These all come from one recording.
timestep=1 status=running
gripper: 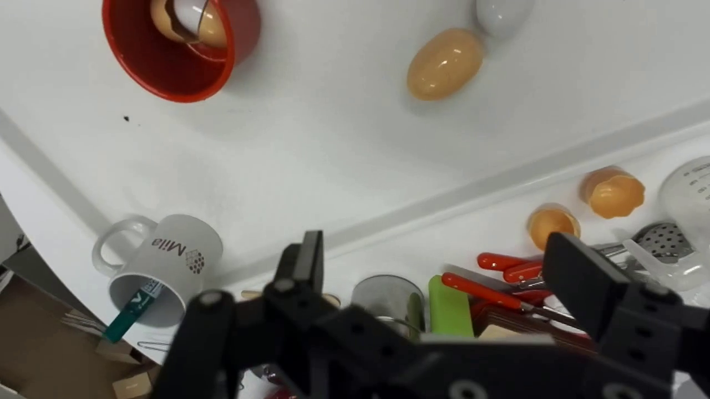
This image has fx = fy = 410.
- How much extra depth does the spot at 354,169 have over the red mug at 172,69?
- approx. 90 millimeters
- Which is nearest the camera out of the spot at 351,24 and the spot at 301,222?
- the spot at 351,24
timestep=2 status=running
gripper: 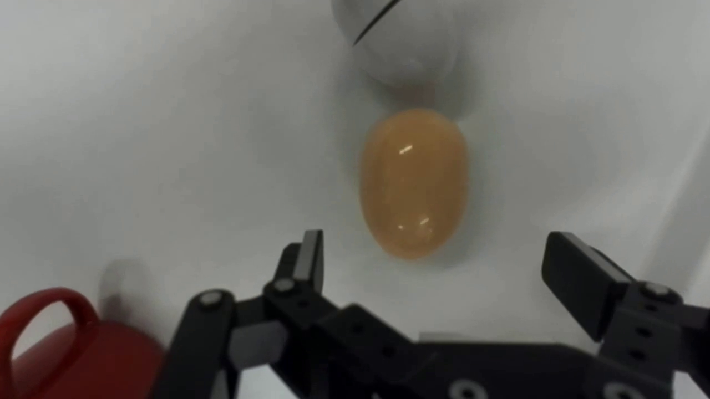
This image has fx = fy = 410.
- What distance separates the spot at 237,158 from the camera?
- approx. 194 millimeters
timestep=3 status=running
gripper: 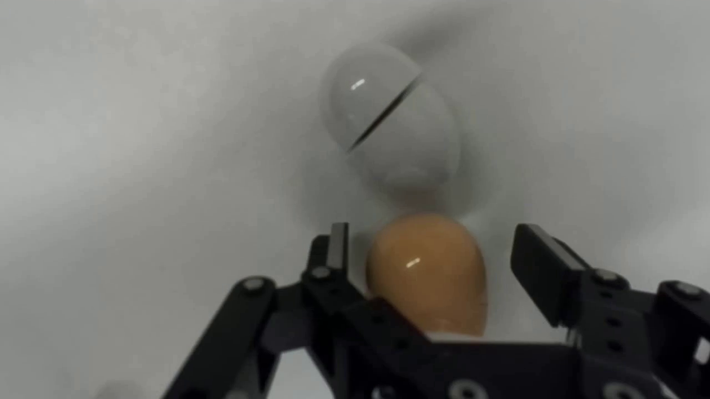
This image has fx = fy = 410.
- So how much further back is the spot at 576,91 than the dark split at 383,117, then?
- approx. 34 millimeters
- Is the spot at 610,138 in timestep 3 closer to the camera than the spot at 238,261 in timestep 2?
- yes
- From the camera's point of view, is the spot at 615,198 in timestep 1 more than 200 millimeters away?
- yes
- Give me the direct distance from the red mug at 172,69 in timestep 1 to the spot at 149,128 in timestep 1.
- approx. 113 millimeters
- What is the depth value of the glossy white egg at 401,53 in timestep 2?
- approx. 150 millimeters
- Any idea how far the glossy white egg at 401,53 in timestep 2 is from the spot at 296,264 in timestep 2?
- approx. 85 millimeters
